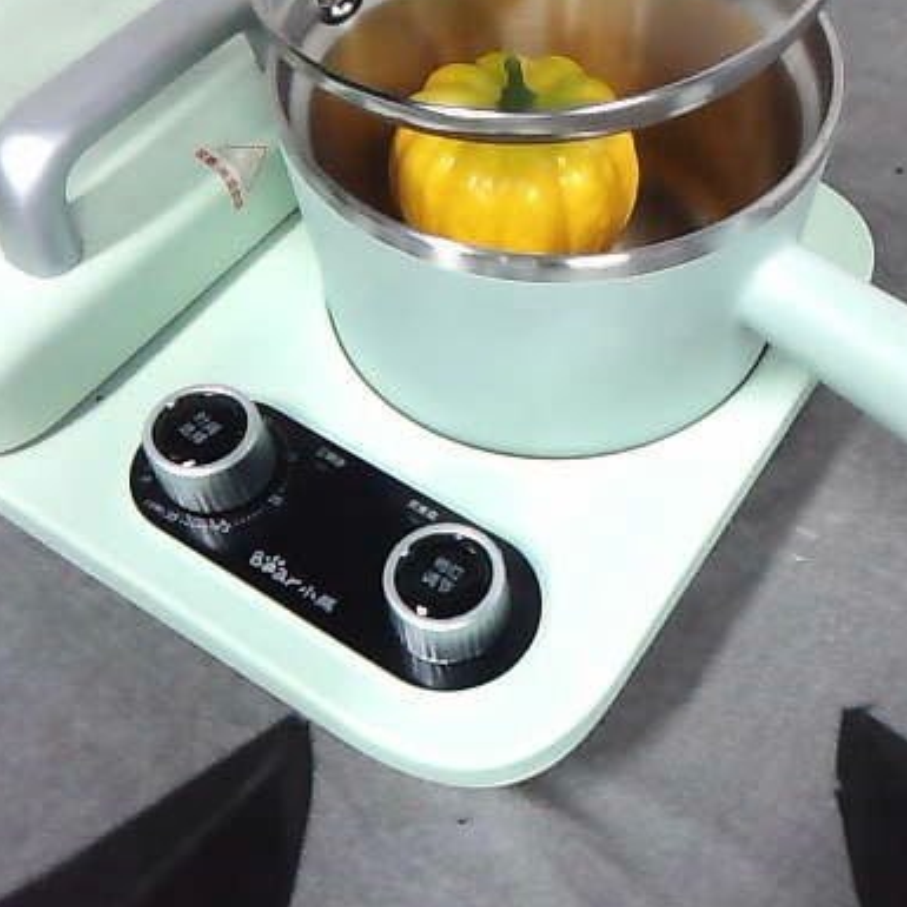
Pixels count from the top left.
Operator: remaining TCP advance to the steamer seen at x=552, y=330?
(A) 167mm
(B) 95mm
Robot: (A) 167mm
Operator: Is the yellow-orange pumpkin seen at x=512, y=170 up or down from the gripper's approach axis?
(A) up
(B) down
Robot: (A) up
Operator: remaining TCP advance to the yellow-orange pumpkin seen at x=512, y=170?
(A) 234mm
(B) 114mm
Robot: (A) 234mm
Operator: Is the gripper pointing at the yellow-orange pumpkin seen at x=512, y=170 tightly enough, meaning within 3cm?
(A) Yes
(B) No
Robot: (B) No
